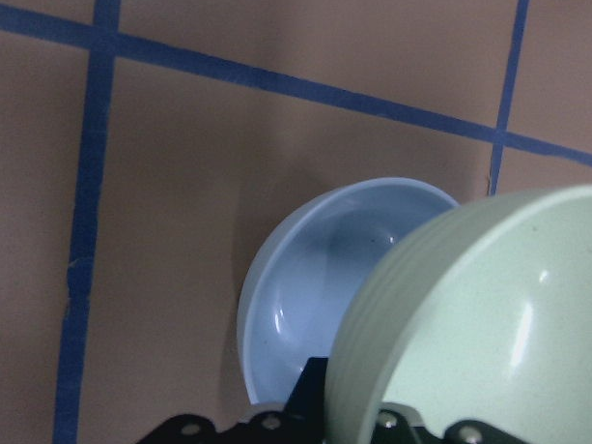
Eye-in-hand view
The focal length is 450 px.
Input: Estimate depth: point column 157, row 266. [inches] Just the number.
Output: 8.2
Input: What's the depth to point column 156, row 133 (inches)? Just the number.
Output: 7.9
Input: What is the true 3D distance from point column 497, row 14 to point column 92, row 174 (inches)? Just the number.
Output: 10.0
Input: Range to point column 226, row 419 (inches)? Just the number.
Output: 9.3
